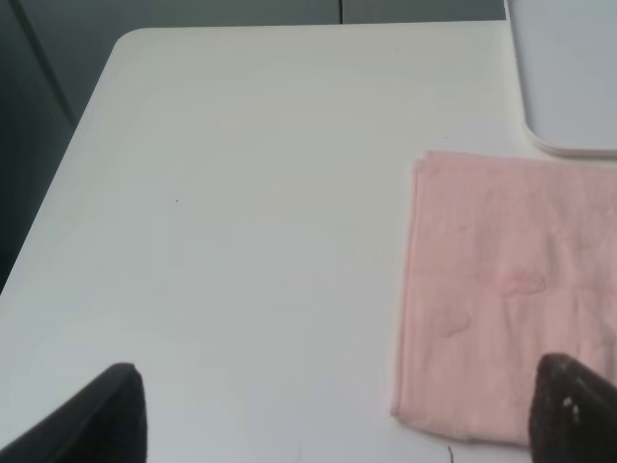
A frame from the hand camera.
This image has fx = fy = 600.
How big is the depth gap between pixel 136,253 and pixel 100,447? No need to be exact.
39 cm
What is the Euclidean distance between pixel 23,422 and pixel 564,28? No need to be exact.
61 cm
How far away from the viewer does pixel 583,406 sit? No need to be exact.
9 cm
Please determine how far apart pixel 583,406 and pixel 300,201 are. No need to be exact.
42 cm
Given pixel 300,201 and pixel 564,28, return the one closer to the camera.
pixel 300,201
